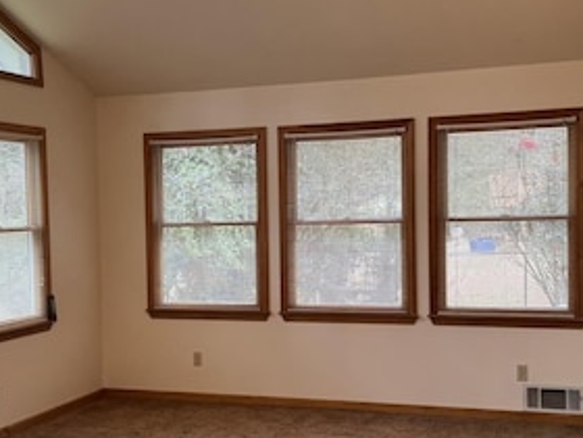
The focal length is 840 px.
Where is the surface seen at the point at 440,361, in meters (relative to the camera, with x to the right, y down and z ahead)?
(1.06, 1.03, 6.08)

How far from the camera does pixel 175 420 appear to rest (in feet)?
19.9

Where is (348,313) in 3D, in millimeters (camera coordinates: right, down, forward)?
(419, 706, 6252)

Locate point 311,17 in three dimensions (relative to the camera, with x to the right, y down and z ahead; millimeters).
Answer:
(122, -1306, 5527)

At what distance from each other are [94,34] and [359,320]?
2808mm

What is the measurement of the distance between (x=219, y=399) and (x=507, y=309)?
7.57ft

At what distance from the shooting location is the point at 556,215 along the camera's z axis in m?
5.86

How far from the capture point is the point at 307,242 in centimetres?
642

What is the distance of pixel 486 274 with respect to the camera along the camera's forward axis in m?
6.02

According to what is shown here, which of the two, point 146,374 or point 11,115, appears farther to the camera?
point 146,374

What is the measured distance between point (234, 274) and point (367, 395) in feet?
4.53

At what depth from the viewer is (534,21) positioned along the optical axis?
5414mm

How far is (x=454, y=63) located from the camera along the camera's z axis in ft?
19.5

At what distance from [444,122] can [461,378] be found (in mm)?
1826

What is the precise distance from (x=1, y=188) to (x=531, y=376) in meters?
3.90

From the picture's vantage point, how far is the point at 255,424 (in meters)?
5.91

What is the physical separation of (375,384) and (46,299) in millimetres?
2512

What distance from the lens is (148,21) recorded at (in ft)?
18.7

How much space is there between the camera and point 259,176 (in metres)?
6.46
